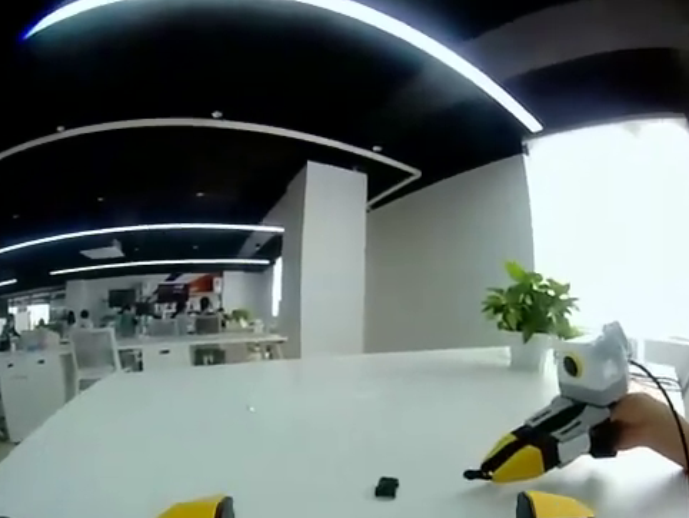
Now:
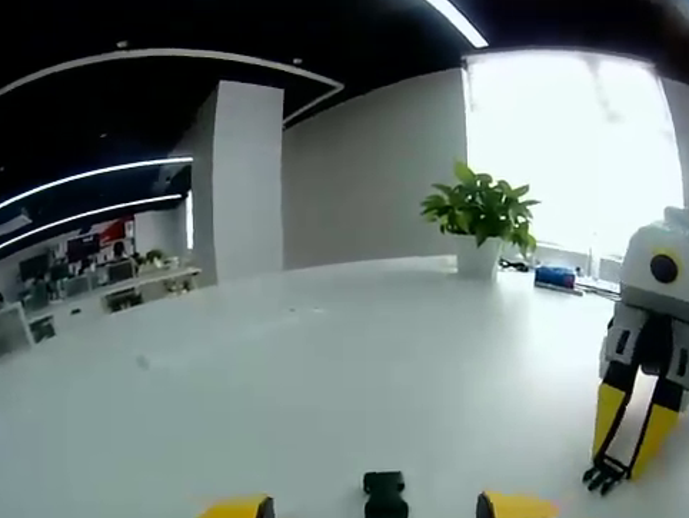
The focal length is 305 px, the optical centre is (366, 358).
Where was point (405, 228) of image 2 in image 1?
[476, 316]
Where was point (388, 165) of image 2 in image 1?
[462, 253]
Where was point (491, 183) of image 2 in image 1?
[540, 282]
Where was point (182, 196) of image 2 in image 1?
[270, 263]
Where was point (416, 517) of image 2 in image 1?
[399, 501]
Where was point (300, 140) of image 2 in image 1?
[382, 224]
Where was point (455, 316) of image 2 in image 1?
[481, 405]
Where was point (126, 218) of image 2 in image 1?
[215, 274]
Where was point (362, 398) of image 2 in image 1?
[392, 449]
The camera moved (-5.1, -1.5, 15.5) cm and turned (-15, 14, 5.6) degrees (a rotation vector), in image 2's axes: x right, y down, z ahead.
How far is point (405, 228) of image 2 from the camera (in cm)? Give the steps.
Match in image 1: (476, 316)
Lens distortion: too large to triangulate
Depth ~ 255.4 cm
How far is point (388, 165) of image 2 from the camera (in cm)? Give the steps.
Match in image 1: (462, 253)
Lens distortion: too large to triangulate
Depth ~ 241.7 cm
